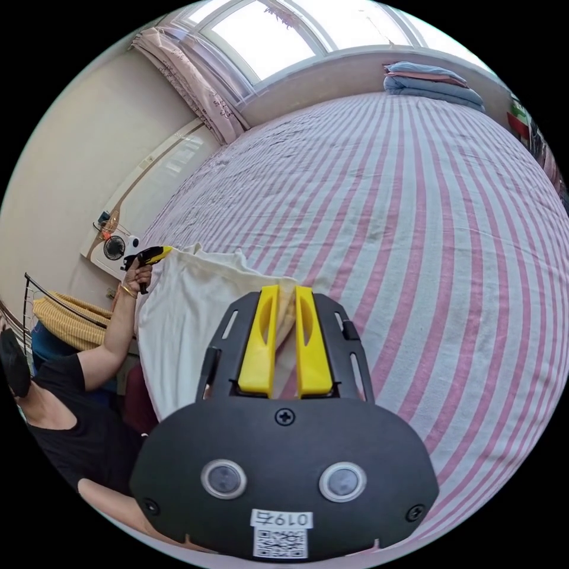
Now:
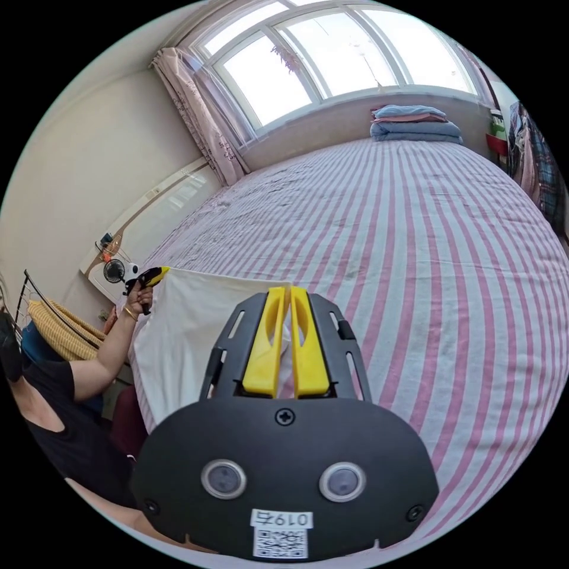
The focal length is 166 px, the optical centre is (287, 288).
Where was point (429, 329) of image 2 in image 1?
[468, 317]
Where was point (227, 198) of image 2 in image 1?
[226, 156]
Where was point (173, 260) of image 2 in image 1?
[172, 227]
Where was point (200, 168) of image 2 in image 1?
[195, 129]
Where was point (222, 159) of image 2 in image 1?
[218, 117]
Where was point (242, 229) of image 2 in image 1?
[242, 185]
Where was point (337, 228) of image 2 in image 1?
[354, 179]
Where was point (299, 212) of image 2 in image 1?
[306, 162]
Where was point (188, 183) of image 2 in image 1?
[183, 146]
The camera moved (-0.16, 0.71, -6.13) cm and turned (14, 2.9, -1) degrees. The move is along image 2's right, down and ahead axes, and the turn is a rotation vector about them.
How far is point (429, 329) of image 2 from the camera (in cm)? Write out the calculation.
In image 1: (468, 317)
Lens distortion: too large to triangulate
Depth ≈ 17.3 cm
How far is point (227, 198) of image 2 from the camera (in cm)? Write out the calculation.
In image 1: (226, 156)
Lens distortion: too large to triangulate
Depth ≈ 155.4 cm
